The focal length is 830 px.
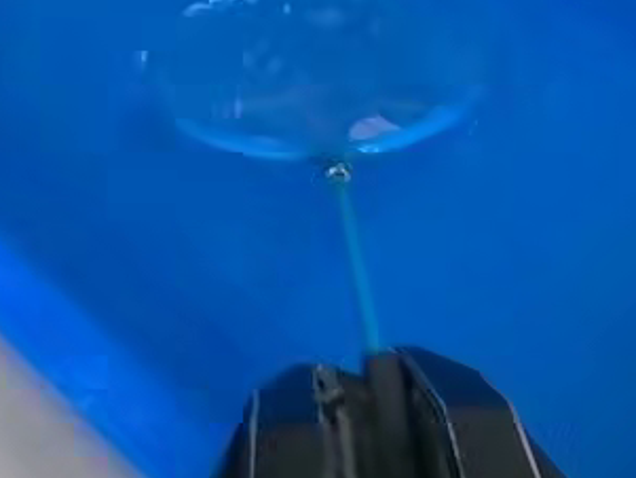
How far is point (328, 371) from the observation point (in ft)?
0.263

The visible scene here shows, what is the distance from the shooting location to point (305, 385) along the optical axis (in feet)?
0.252

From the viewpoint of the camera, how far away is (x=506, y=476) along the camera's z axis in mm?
64

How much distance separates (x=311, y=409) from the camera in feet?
0.238

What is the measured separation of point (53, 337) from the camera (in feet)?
0.385

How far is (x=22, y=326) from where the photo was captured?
11.9 cm
